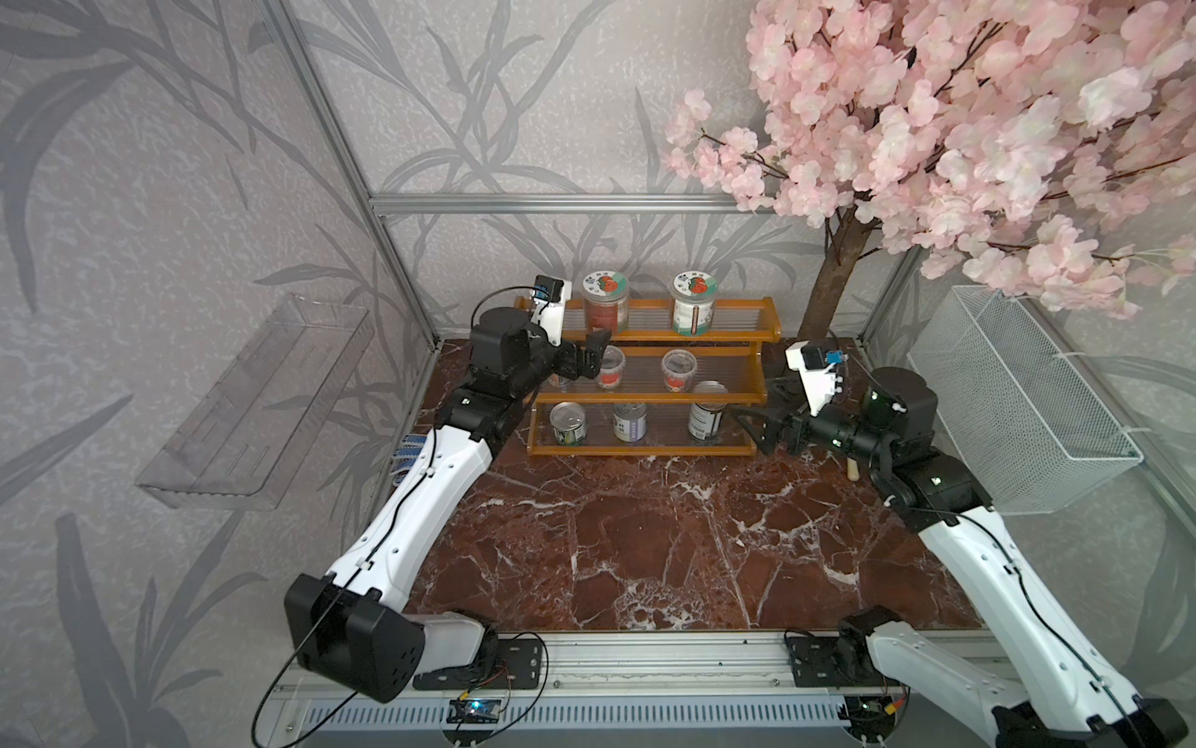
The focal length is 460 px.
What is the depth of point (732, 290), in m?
1.17
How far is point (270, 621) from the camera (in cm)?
72.5
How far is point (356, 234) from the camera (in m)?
0.96
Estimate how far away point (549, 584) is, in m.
0.84
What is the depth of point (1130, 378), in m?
0.62
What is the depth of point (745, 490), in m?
0.95
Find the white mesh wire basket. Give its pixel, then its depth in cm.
(1029, 421), 63.0 cm
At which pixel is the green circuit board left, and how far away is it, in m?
(465, 710), 0.711 m
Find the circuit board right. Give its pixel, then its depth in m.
(876, 713), 0.738 m
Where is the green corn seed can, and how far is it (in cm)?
(567, 418), 97.4 cm
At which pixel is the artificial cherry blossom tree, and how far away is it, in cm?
(1048, 149), 59.8 cm
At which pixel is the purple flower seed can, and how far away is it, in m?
(630, 419), 0.957 m
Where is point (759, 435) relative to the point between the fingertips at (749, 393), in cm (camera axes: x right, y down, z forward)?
-0.1, 5.4, -5.5
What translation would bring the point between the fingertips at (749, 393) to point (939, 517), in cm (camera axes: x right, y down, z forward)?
13.5, 11.5, -21.3
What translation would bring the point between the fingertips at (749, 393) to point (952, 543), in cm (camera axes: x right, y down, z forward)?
14.5, 14.0, -21.8
